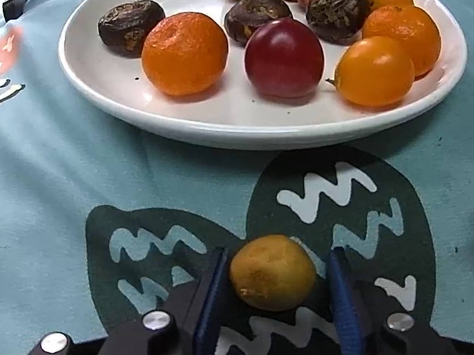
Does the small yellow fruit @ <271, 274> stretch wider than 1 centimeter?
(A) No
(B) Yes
(B)
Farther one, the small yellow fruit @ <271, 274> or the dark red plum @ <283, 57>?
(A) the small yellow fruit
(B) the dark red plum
(B)
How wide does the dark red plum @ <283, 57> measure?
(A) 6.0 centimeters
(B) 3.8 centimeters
(B)
